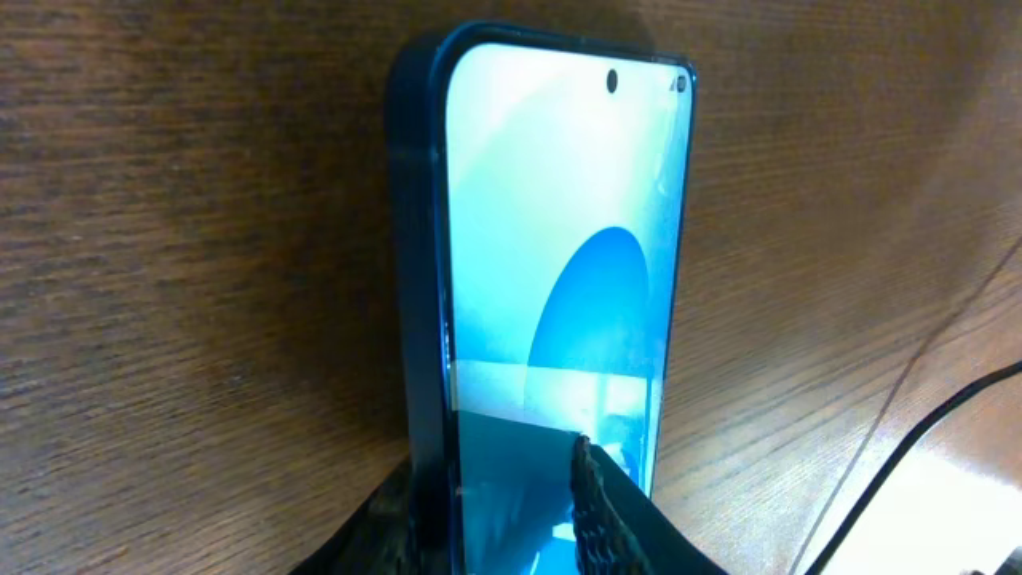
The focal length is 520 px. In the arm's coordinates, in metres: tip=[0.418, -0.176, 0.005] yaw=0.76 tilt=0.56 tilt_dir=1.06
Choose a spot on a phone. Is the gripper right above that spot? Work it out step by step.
Phone: pixel (540, 118)
Spot straight below the gripper: (506, 472)
Gap right in the image ≈ 0.002 m
Gap up in the image ≈ 0.062 m
Image right, in the arm's axes = (cos(yaw), sin(yaw)) = (cos(0.76), sin(0.76)) = (0.725, 0.689)
Image up, in the arm's axes = (-sin(yaw), cos(yaw)) = (-0.689, 0.725)
Move = gap right × image right + gap up × image up = 0.002 × (0.725, 0.689) + 0.062 × (-0.689, 0.725) = (-0.041, 0.046) m
Target = tip + move = (0.418, -0.176) + (-0.041, 0.046) = (0.377, -0.130) m
Length of the move = √((-0.041)² + 0.046²) = 0.062 m
Lined up (within 0.02 m)? 0.062 ≥ 0.02, so no
